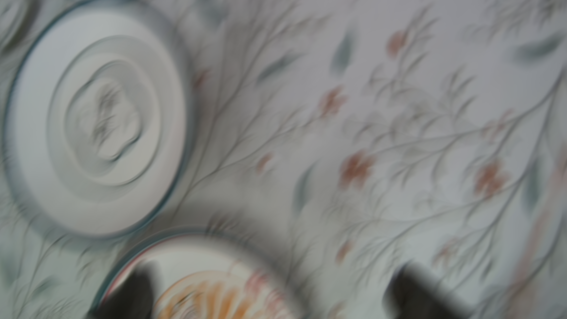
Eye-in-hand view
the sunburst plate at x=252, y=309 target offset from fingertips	Left 1.7 cm, down 8.6 cm and forward 4.2 cm.
